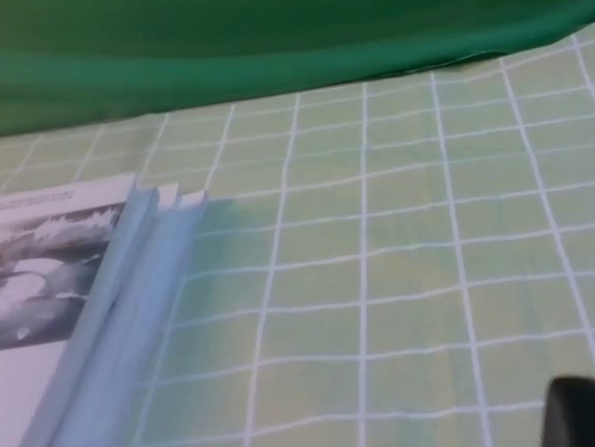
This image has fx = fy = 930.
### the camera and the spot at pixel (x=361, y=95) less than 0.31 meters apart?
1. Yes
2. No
2.

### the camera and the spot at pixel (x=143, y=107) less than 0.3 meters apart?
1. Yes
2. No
2.

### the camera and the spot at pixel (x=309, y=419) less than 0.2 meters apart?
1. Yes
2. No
2.

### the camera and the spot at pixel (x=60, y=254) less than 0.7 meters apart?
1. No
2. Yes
2.

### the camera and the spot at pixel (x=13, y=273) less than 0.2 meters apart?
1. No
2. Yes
1.

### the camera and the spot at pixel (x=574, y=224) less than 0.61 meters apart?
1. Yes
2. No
1.

